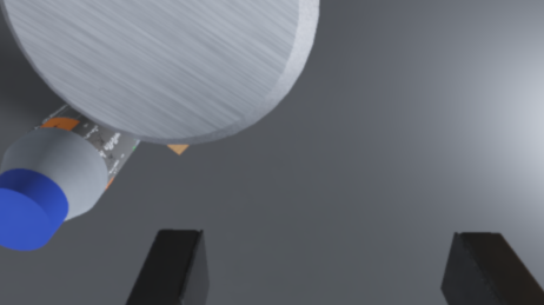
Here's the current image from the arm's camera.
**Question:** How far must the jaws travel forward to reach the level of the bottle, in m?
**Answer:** Approximately 0.032 m.

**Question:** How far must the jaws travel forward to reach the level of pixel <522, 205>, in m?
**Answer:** Approximately 0.108 m.

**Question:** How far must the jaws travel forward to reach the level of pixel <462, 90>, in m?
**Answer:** Approximately 0.107 m.

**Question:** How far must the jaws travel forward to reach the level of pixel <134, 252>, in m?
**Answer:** Approximately 0.113 m.

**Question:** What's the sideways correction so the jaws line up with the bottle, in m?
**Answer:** Left: 0.105 m.

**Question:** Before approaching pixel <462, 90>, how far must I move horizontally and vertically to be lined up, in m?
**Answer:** Right: 0.082 m and up: 0.020 m.

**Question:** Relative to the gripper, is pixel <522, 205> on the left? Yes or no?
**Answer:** No.

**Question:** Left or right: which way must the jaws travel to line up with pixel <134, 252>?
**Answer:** Left.

